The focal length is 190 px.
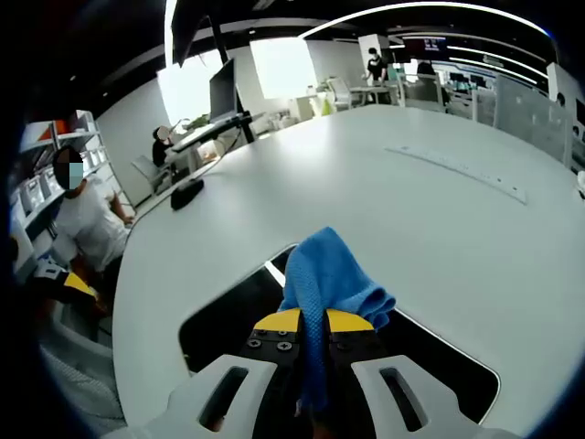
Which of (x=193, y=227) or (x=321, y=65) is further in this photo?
(x=321, y=65)

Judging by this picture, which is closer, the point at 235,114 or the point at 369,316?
the point at 369,316

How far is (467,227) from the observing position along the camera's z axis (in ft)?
0.504

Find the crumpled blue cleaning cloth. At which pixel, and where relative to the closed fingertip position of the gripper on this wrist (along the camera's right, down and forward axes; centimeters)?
(331, 276), offset (0.5, -2.1, -0.6)

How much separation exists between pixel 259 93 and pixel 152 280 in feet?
16.109

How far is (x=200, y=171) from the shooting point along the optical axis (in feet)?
1.687

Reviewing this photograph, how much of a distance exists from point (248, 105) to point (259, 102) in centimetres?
27.6

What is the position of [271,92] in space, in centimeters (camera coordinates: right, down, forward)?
(-84.6, -321.1, 389.5)

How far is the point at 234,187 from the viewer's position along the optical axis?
343mm

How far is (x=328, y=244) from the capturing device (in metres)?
0.139

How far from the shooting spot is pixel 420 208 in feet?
0.635

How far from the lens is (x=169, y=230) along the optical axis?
28.5cm

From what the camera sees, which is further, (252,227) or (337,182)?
(337,182)

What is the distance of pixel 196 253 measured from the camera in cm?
21.7

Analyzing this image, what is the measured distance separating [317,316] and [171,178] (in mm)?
2475

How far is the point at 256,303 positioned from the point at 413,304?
12.4 cm

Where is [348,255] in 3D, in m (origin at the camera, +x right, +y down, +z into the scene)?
(0.031, 0.023, 0.136)

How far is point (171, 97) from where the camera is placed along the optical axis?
2.706 metres
